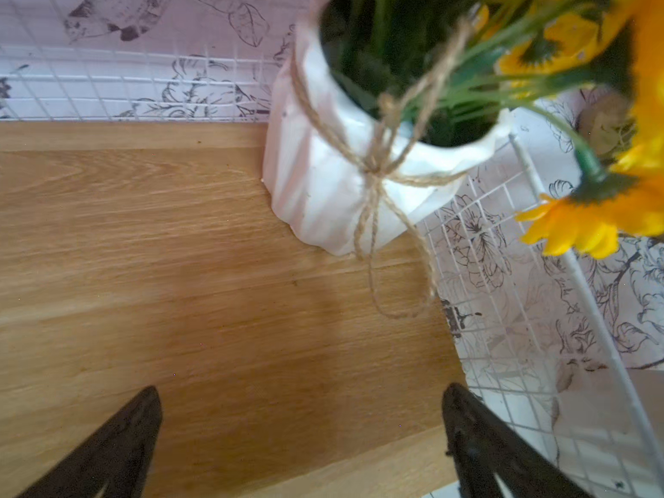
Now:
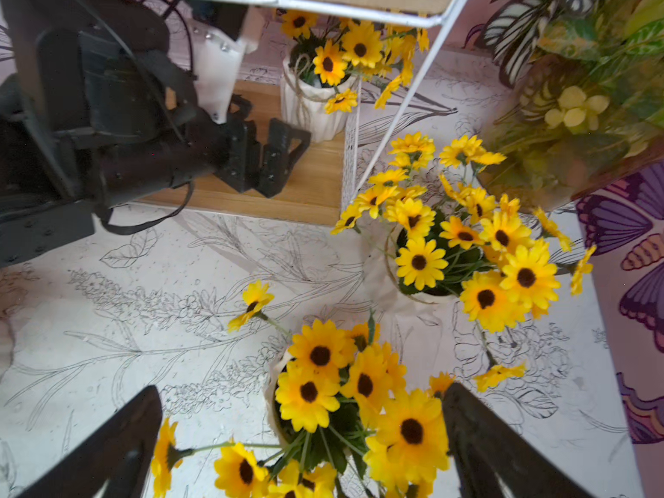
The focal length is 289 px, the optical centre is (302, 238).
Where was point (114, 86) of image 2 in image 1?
moved
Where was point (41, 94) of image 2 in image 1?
moved
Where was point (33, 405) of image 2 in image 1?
out of view
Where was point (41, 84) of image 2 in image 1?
moved
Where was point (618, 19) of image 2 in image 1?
out of view
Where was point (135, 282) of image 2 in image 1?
out of view
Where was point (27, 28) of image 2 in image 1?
moved
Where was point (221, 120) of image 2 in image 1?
out of view
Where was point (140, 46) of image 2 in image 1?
moved
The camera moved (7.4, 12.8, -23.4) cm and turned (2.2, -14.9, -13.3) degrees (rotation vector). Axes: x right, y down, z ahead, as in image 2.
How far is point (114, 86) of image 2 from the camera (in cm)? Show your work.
Match in image 1: it moved, so can't triangulate
Depth by eye ≈ 15.5 cm
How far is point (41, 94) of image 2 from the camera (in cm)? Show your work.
Match in image 1: it moved, so can't triangulate
Depth by eye ≈ 14.1 cm
